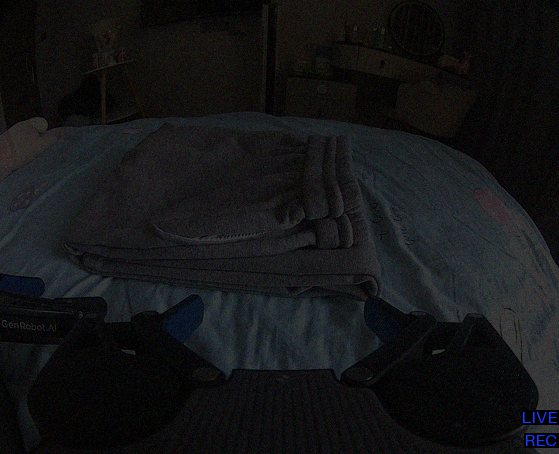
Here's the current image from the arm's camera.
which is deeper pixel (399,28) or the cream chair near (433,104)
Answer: Pixel (399,28)
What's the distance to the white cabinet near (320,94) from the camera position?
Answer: 1.316 metres
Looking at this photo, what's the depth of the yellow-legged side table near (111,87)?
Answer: 1.602 metres
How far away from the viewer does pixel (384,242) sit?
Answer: 0.300 metres
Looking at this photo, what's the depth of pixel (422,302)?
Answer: 0.227 metres
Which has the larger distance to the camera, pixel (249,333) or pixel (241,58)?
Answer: Pixel (241,58)
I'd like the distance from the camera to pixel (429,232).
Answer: 0.306 metres
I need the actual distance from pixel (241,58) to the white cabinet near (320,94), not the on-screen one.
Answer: 0.740 metres
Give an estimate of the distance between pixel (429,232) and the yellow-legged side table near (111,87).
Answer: 2.453 metres
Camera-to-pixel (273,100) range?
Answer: 1.526 metres
